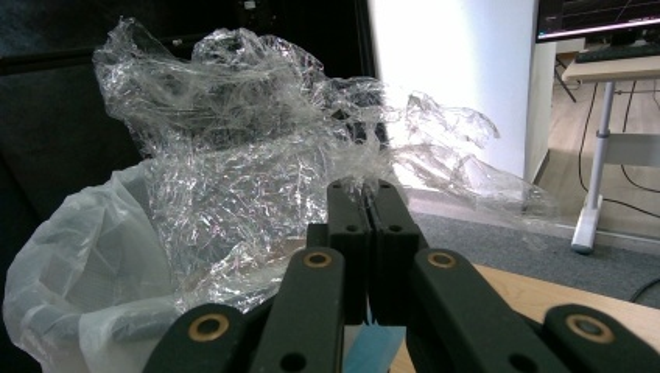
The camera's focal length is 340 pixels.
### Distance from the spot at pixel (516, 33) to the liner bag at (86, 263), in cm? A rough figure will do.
164

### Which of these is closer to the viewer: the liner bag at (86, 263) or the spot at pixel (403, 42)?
liner bag at (86, 263)

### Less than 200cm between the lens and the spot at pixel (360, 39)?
yes

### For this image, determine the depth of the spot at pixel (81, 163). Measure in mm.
1035

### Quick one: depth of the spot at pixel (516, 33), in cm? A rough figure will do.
139

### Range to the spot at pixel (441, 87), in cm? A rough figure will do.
164

